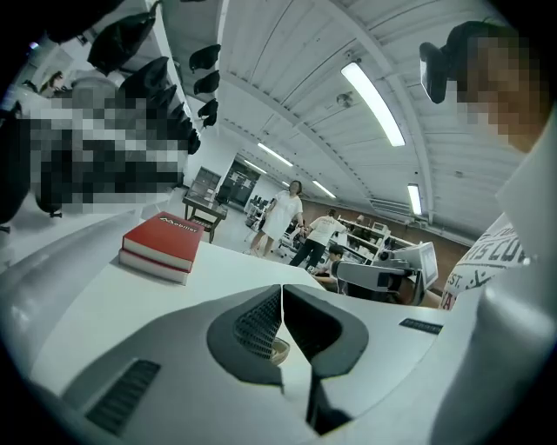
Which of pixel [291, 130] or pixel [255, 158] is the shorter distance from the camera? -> pixel [291, 130]
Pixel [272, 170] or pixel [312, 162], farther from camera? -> pixel [272, 170]
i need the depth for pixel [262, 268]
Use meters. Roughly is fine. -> 0.6
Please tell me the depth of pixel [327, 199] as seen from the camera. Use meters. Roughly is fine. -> 4.9
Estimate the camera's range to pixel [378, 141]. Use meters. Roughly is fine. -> 1.7
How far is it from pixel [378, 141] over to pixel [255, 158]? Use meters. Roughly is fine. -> 3.7
